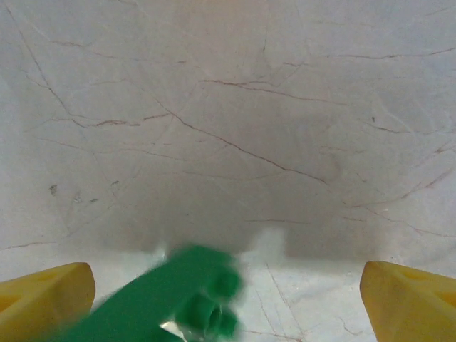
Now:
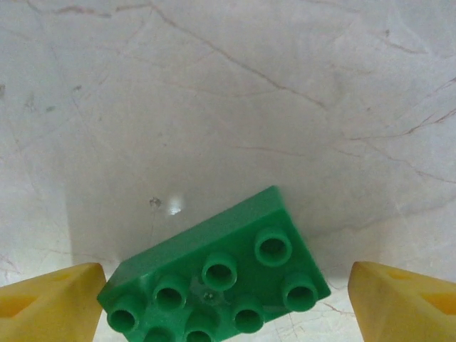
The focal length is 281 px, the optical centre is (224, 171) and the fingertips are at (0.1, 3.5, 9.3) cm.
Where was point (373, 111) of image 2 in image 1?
[369, 182]
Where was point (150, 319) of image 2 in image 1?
out of view
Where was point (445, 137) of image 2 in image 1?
[436, 199]
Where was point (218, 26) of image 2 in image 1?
[229, 126]
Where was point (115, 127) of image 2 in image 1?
[149, 211]
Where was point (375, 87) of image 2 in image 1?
[368, 163]
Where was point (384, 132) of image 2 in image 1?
[381, 198]
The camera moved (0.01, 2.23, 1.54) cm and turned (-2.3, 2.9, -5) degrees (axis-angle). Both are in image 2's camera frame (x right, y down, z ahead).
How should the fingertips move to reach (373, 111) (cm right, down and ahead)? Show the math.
In image 1: (369, 182)
Lens distortion: small
Corrected for the turn = (369, 182) rotated by (2.3, -2.9, 5) degrees = (350, 182)
Parallax in y = 182 - 111 = 71 px
Pixels from centre = 182 - 171 = 11 px
Depth = (focal length * move down - pixels from centre * move ahead) / parallax = (281 * 2.23 - 11 * 1.54) / 71 = (626.63 - 16.94) / 71 = 609.69 / 71 = 8.6 cm
Right of the camera = (x - centre x) * depth / focal length = (373 - 224) * 8.6 / 281 = 4.6 cm
Down from the camera = (y - centre y) * depth / focal length = (111 - 171) * 8.6 / 281 = -1.8 cm
From the fingertips = (right, down, depth) - fingertips = (4.6, -1.8, 8.6) - (0.1, 3.5, 9.3) = (4.5, -5.3, -0.7) cm
Would the fingertips close on that exact spot? no
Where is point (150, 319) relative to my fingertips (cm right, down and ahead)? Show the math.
In image 1: out of view, so can't triangulate
Estimated depth ≈ 8.6 cm
Right of the camera = (x - centre x) * depth / focal length = (150 - 224) * 8.6 / 281 = -2.3 cm
Down from the camera = (y - centre y) * depth / focal length = (319 - 171) * 8.6 / 281 = 4.5 cm
From the fingertips = (right, down, depth) - fingertips = (-2.3, 4.5, 8.6) - (0.1, 3.5, 9.3) = (-2.4, 1.0, -0.7) cm
Would the fingertips close on that exact spot? maybe
